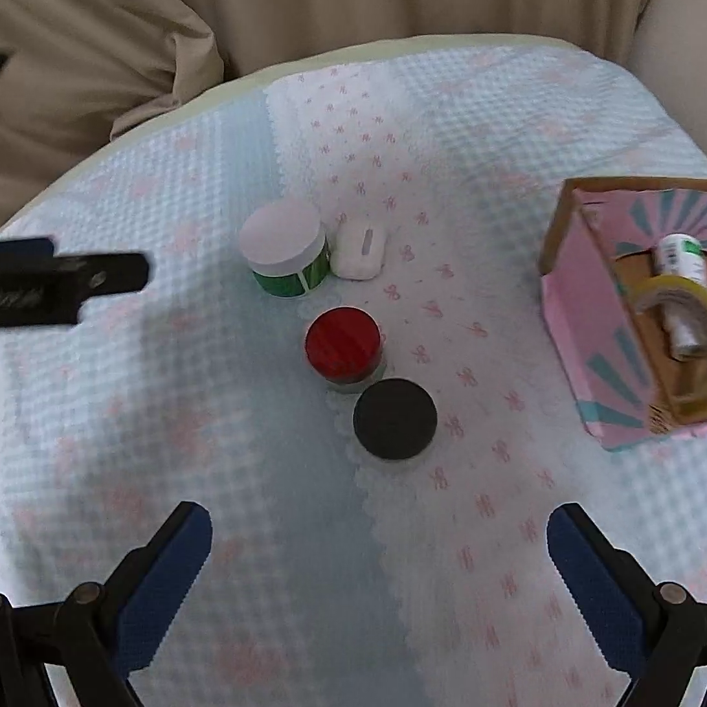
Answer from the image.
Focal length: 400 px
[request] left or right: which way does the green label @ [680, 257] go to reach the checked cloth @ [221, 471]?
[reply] left
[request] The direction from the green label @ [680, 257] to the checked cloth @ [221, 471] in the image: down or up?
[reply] down
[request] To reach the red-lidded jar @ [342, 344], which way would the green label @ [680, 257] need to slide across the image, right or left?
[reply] left
